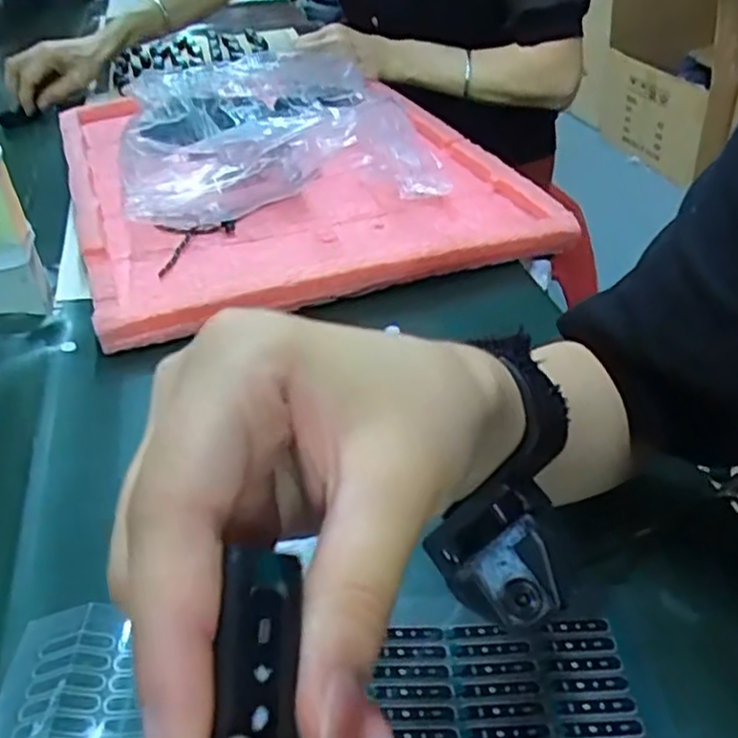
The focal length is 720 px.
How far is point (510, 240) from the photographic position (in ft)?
1.83

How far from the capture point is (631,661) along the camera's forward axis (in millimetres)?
305

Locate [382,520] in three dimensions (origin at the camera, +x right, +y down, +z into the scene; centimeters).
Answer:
(0.2, 2.7, 12.9)

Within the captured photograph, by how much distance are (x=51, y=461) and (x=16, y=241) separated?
0.17 metres

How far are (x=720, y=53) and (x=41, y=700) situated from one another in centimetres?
229.8

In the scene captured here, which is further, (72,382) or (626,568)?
(72,382)

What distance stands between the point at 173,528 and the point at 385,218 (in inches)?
21.03

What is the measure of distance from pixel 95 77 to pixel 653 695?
1060 mm

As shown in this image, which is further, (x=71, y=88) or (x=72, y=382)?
(x=71, y=88)

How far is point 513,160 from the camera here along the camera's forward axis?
1064 millimetres

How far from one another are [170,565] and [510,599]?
0.13m

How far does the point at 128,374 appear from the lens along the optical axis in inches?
19.13

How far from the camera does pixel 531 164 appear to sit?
1095 mm

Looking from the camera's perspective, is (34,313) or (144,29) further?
(144,29)

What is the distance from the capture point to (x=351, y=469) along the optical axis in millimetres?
135

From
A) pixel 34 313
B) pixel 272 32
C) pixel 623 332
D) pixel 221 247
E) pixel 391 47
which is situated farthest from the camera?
pixel 272 32

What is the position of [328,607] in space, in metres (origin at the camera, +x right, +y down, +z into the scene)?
(-0.007, 0.040, 0.119)

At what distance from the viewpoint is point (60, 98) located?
1005 mm

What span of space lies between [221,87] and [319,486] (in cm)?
70.4

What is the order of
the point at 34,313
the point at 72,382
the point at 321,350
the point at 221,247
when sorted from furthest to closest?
the point at 221,247 → the point at 34,313 → the point at 72,382 → the point at 321,350

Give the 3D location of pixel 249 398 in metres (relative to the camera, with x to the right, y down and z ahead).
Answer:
(-0.021, 0.005, 0.127)

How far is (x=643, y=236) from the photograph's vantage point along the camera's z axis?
268.7 cm

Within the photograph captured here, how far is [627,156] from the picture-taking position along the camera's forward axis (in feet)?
8.30
